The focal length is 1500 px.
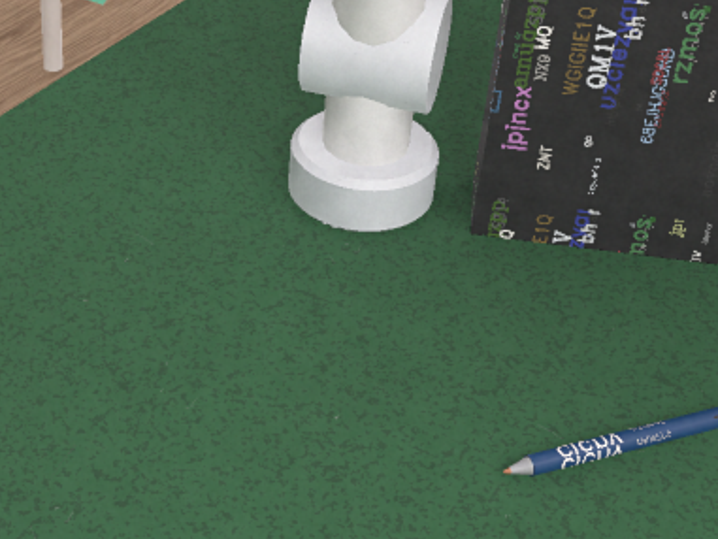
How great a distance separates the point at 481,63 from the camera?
3.239ft

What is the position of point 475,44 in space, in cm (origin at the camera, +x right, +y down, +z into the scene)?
(7.7, -14.9, 100.6)

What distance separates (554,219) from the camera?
0.828 metres

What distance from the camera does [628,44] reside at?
759mm

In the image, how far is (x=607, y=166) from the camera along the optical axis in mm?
804

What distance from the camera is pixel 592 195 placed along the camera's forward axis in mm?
816

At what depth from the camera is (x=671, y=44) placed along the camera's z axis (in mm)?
757

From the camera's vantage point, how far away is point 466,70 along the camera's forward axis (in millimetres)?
978

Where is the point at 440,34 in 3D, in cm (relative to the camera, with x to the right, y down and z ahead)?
(4.1, -12.1, 77.8)

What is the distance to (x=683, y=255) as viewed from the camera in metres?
0.835

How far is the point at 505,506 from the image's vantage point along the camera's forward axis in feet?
2.239

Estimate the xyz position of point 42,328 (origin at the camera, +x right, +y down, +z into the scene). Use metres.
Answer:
(-0.159, 0.030, 0.745)
